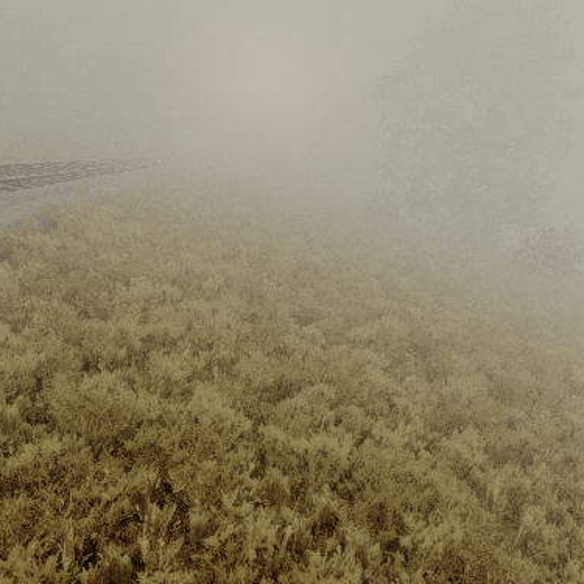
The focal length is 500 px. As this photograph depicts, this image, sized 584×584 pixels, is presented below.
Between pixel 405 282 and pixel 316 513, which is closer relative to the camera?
pixel 316 513

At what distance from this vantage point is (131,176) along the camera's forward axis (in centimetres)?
2807

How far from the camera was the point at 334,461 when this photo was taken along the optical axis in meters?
5.08

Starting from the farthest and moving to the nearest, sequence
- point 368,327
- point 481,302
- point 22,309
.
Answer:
point 481,302, point 368,327, point 22,309

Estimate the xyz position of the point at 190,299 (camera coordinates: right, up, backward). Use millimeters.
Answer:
(-1900, -141, -9376)

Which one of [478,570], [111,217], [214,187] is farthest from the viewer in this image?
[214,187]

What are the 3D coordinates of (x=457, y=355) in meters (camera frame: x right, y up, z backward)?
(3.20, -1.23, -9.66)

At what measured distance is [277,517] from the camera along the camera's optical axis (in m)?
4.40

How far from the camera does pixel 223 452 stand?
16.1 feet

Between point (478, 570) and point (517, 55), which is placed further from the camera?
point (517, 55)

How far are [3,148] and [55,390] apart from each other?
2663 centimetres

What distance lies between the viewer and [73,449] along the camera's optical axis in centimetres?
468

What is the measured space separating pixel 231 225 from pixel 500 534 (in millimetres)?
14624

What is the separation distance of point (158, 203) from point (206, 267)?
11.1 meters

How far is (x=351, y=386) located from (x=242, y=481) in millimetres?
2367

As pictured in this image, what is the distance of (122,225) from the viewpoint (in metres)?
14.0

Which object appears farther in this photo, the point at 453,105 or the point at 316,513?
the point at 453,105

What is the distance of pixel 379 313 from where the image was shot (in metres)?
12.4

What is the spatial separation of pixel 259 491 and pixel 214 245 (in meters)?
10.2

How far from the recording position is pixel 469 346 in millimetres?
10686
